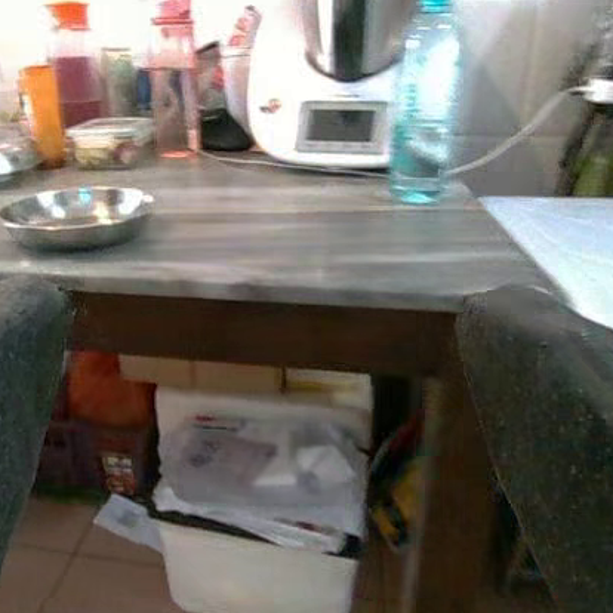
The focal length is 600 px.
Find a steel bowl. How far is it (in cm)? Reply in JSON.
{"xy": [96, 230], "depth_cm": 54.4}
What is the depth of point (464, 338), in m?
0.100
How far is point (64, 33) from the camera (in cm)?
101.6
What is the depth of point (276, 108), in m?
0.871
